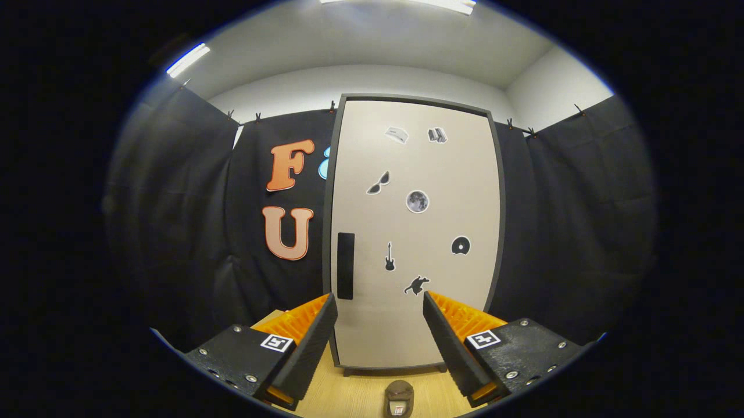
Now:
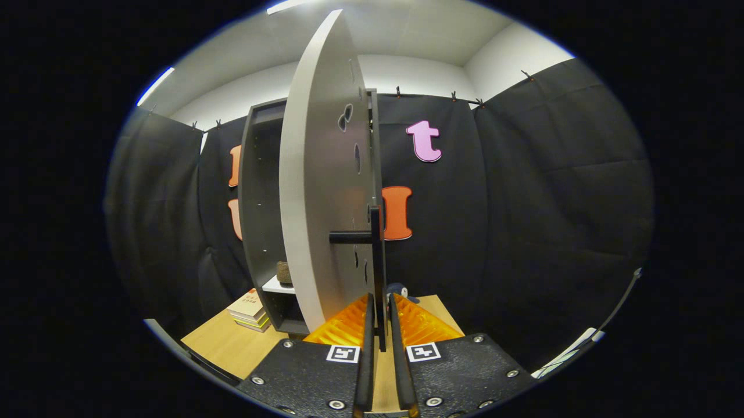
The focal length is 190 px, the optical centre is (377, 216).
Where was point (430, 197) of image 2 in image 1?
hidden
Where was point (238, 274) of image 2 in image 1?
[261, 290]
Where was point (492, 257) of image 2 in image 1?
[533, 285]
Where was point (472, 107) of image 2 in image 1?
[524, 135]
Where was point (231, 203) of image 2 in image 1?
[267, 210]
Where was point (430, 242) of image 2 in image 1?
hidden
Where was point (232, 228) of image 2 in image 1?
[264, 238]
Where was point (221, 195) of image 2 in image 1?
[254, 199]
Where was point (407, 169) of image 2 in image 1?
hidden
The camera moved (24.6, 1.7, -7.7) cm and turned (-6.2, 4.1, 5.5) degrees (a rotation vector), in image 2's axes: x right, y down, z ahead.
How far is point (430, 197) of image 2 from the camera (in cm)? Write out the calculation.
In image 1: hidden, so can't triangulate
Depth: about 102.3 cm
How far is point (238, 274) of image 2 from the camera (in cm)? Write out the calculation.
In image 1: (261, 290)
Lens distortion: too large to triangulate
Depth: about 93.4 cm
